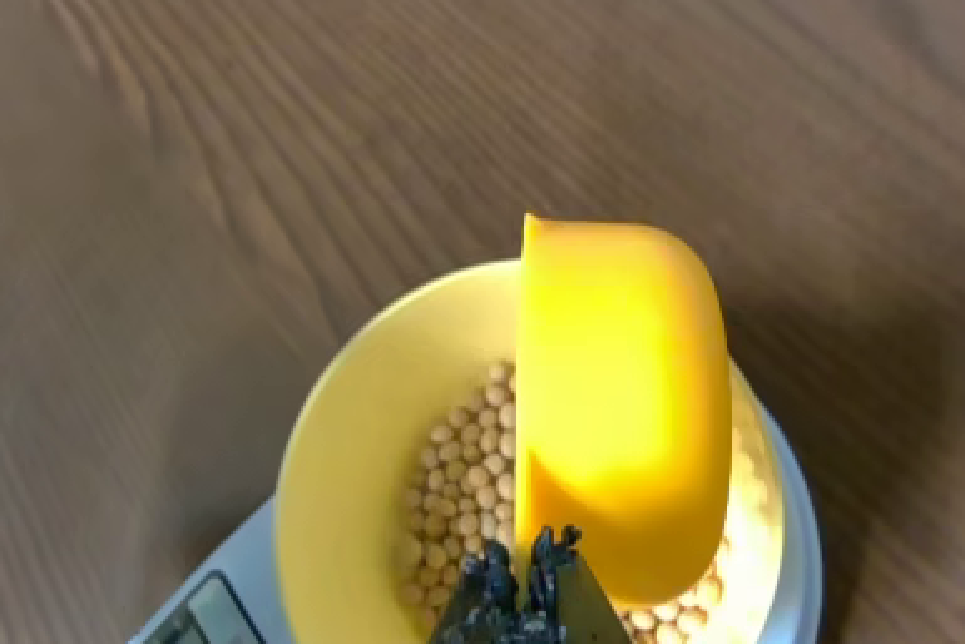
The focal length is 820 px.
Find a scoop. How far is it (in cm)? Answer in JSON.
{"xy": [620, 319], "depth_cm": 11.6}
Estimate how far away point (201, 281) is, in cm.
34.5
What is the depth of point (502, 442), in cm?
23.1
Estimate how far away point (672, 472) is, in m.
0.11
